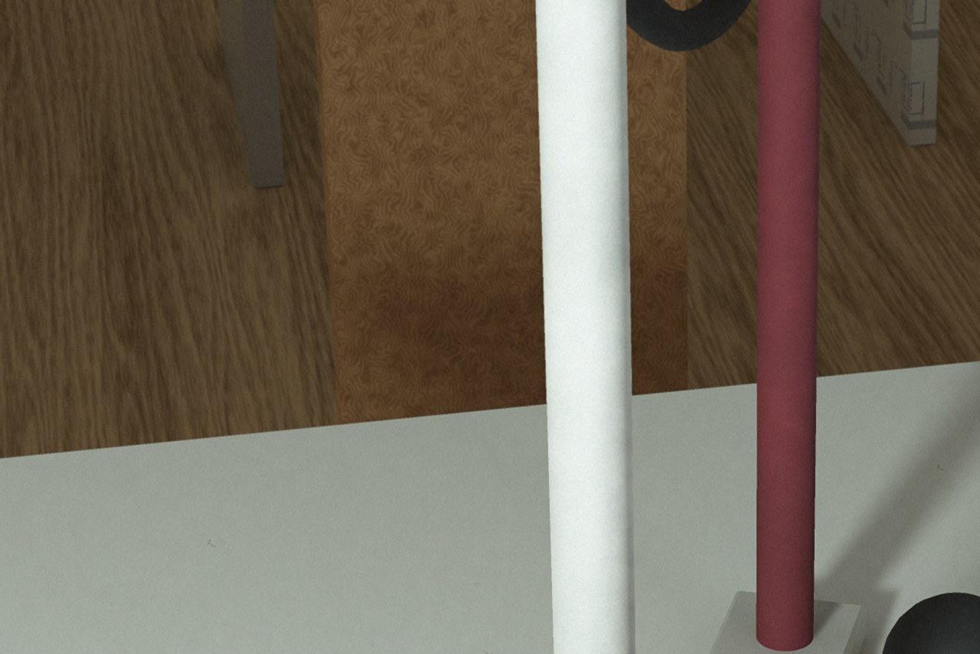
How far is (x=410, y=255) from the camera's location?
8.471 feet

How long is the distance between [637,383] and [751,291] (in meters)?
0.948

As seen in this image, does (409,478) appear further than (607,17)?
Yes

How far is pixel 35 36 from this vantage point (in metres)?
4.334

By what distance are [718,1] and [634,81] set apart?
147.4 centimetres

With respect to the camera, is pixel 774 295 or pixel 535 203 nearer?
pixel 774 295

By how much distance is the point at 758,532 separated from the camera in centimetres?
129.4

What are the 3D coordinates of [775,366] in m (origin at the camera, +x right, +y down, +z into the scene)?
(0.106, 0.015, 1.254)

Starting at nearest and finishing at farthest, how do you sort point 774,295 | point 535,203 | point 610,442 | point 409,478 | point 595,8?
point 595,8, point 610,442, point 774,295, point 409,478, point 535,203

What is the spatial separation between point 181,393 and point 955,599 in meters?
2.215

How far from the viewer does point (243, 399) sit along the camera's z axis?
340.3 centimetres

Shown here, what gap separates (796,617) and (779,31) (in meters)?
0.242

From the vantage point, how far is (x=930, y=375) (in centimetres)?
154.6

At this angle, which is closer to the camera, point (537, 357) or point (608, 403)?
point (608, 403)

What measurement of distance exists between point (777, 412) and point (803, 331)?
34mm

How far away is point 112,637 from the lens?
1.362 metres

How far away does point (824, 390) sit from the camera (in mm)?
1536

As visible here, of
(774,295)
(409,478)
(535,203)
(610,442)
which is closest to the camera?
(610,442)

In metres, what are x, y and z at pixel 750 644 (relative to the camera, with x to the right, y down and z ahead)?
(0.102, 0.124, 1.313)

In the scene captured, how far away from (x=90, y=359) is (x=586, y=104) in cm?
261.7

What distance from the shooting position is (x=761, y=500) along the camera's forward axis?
1.285 metres

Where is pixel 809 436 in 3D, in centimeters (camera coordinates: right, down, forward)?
(12.0, 4.1, 127.0)

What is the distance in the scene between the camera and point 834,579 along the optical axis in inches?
54.53
